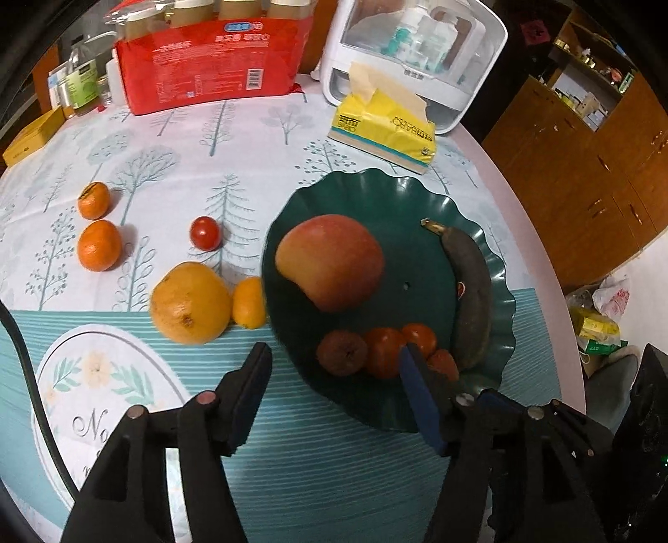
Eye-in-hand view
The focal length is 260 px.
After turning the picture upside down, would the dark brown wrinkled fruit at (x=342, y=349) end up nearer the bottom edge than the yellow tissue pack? no
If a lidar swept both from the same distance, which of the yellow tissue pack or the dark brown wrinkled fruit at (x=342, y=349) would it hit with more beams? the yellow tissue pack
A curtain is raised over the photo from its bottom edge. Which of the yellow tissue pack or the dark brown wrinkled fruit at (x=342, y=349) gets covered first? the dark brown wrinkled fruit
